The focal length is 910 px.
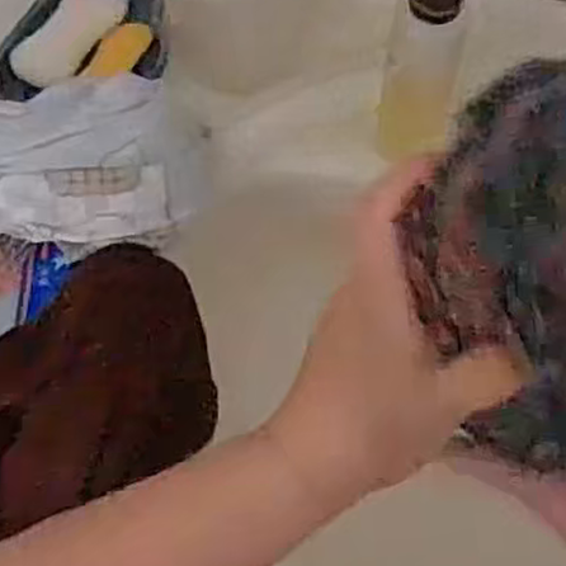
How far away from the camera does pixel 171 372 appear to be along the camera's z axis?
0.513 meters

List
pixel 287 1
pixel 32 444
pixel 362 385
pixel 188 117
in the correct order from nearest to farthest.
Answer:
pixel 362 385
pixel 32 444
pixel 188 117
pixel 287 1

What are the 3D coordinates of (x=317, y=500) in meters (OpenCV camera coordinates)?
(0.013, 0.082, 0.353)

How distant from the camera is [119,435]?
1.616 ft

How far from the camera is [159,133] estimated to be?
19.60 inches

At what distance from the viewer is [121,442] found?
0.493 m

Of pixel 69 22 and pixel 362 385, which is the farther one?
pixel 69 22

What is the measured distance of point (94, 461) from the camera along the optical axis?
1.590ft

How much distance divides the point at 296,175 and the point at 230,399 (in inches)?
5.57

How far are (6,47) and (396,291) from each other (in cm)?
34.6

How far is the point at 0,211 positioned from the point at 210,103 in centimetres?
14.0

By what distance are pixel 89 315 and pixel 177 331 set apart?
5.2cm

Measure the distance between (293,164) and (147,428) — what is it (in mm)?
182

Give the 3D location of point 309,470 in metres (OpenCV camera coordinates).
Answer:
(0.010, 0.070, 0.350)

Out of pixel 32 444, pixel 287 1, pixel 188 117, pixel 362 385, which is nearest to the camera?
pixel 362 385

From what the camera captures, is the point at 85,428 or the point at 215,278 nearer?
the point at 85,428

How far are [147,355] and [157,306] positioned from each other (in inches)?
1.09

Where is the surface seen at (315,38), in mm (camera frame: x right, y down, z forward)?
(22, -169, 618)

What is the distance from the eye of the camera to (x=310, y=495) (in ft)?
1.156

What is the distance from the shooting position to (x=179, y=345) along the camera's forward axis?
1.696 feet

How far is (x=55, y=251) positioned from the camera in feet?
1.743

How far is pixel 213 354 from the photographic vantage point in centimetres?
53.7
